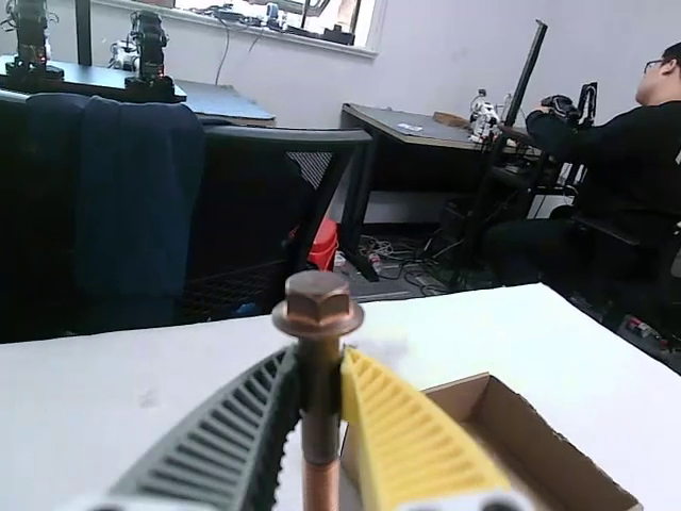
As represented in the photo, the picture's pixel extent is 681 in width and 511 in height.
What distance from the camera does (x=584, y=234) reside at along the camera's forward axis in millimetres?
1701

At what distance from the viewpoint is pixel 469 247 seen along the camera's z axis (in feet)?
7.566

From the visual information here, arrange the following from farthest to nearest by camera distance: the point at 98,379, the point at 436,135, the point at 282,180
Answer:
1. the point at 436,135
2. the point at 282,180
3. the point at 98,379

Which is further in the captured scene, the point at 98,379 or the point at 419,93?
the point at 419,93

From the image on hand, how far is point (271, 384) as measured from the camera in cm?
10.7

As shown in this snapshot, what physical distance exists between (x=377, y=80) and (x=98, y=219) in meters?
2.205

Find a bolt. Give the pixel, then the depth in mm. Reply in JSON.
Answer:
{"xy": [316, 310], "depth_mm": 110}

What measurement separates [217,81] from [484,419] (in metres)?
2.093

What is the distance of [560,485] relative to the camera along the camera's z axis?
475 millimetres

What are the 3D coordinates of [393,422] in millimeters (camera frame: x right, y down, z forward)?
(10, 33, 96)

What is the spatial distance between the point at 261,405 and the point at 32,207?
626 mm

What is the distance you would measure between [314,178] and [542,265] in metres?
1.251

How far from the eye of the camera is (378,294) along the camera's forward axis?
215.6 centimetres

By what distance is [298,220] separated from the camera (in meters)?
0.857

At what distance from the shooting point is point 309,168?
0.775 metres

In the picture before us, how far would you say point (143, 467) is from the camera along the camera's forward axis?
0.282 ft

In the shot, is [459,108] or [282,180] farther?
[459,108]

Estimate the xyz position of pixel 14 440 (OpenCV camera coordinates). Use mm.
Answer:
(-281, 157, 411)
